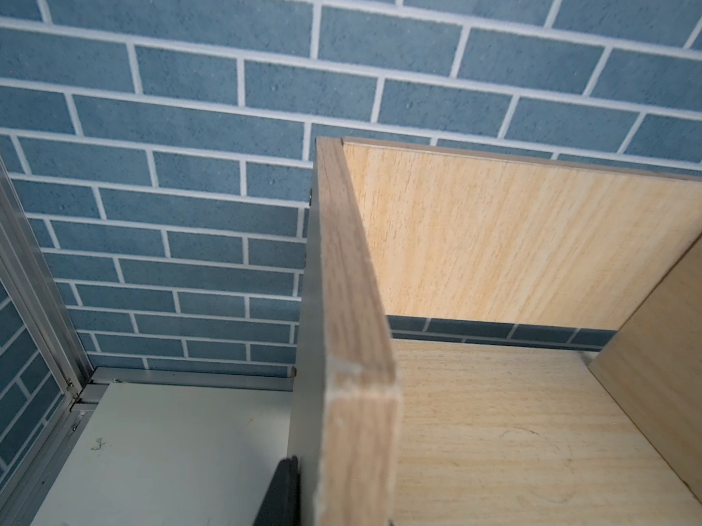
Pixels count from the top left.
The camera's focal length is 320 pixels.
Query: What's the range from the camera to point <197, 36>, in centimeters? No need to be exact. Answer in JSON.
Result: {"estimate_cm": 26}
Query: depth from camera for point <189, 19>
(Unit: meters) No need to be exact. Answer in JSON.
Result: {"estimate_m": 0.26}
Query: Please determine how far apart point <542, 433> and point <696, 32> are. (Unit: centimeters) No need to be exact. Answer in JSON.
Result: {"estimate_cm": 34}
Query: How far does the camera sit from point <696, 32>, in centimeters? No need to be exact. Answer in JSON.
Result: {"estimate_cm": 30}
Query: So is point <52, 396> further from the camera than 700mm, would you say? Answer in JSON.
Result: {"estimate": false}
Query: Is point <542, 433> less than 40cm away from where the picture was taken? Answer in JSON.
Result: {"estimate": true}
